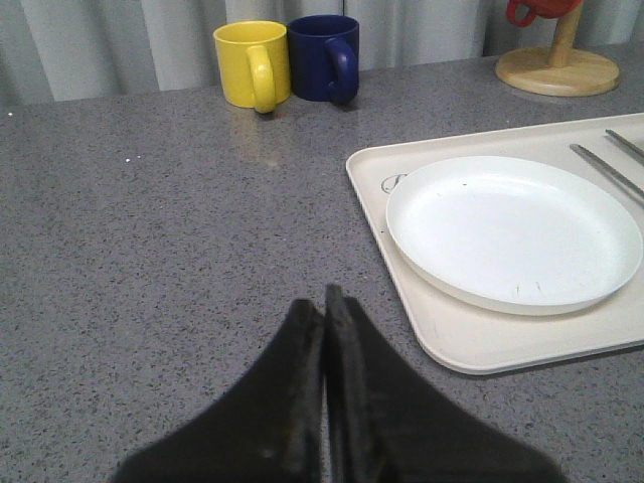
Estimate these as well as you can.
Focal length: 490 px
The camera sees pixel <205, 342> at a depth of 32.9cm.
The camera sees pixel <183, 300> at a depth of 36.1cm.
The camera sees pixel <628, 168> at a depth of 47.6cm.
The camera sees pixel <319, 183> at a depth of 47.9cm.
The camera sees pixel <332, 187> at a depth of 47.2cm.
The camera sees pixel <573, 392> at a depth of 29.0cm.
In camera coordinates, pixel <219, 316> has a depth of 34.6cm.
